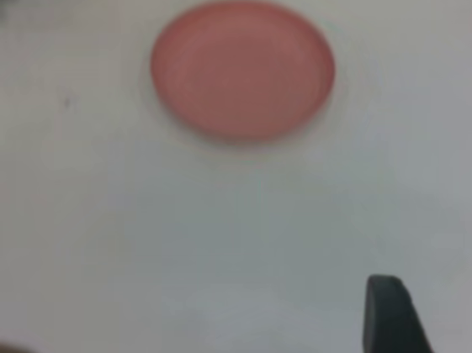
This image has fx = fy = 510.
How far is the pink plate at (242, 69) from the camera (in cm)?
57.1
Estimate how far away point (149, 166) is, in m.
0.51
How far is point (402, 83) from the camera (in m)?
0.59
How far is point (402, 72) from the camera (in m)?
0.60
